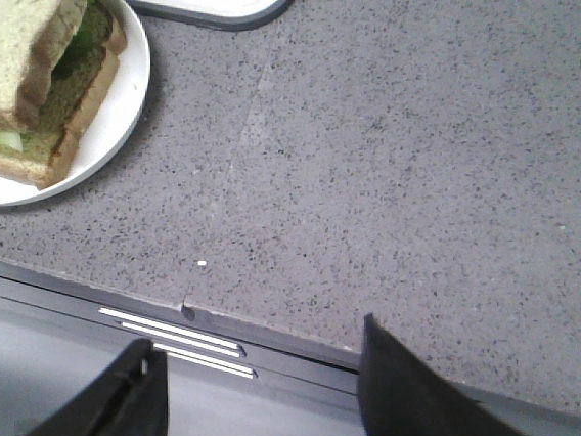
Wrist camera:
[request] From the wrist camera view, how far is the bread at (77, 92) from the fingertips?
[reply] Approx. 10.4 in.
